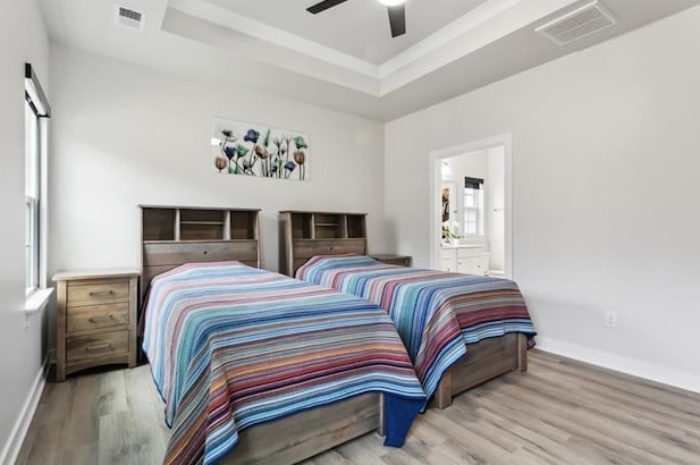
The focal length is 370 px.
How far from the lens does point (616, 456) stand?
71.0 inches

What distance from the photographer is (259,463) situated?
1563 millimetres

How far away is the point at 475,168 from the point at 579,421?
234 inches

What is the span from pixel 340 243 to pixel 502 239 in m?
4.58

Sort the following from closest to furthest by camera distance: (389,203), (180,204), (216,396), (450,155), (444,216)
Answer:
(216,396), (180,204), (450,155), (389,203), (444,216)

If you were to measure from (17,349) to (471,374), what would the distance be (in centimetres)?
263

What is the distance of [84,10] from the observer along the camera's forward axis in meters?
2.63

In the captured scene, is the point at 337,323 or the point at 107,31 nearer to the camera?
the point at 337,323

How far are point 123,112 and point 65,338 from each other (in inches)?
78.5

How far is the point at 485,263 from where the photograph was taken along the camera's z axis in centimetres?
644

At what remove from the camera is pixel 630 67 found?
2.91m

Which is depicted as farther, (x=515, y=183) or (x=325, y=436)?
(x=515, y=183)

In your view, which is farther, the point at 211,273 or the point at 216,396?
the point at 211,273

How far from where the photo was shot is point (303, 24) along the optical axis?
3.34 meters

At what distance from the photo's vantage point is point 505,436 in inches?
78.3

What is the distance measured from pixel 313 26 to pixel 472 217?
5125mm

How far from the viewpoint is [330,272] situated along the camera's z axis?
11.5ft

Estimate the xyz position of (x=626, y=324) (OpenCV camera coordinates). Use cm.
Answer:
(218, 73, 292)

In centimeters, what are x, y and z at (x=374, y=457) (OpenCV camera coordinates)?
(12, 109, 178)

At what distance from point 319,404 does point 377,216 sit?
3727 mm

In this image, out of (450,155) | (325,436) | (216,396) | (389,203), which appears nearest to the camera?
(216,396)

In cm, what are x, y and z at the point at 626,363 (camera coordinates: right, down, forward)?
(217, 103, 290)

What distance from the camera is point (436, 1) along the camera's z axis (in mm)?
3025
